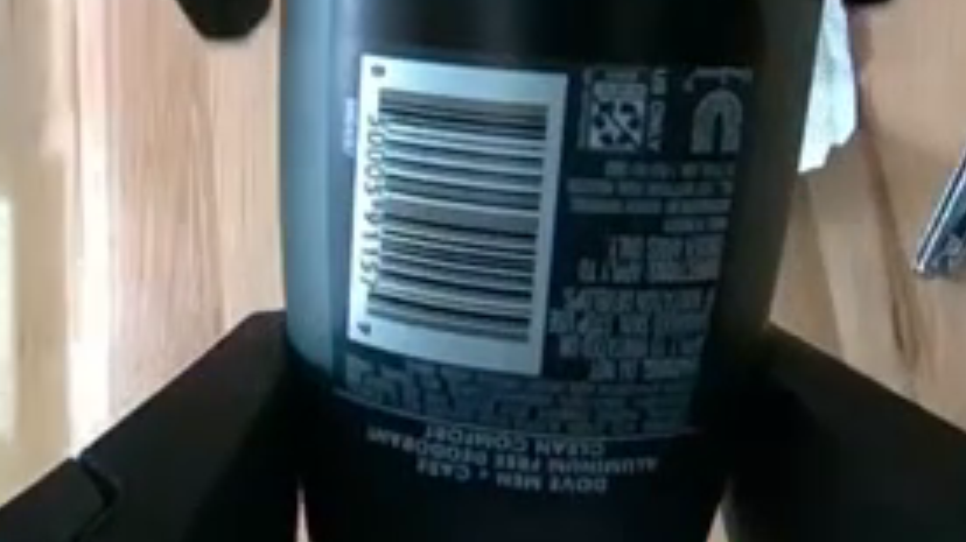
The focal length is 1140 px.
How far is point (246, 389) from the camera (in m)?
0.088
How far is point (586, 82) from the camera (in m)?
0.078
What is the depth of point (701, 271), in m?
0.083
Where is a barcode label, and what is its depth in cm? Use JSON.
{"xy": [456, 148], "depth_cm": 8.1}
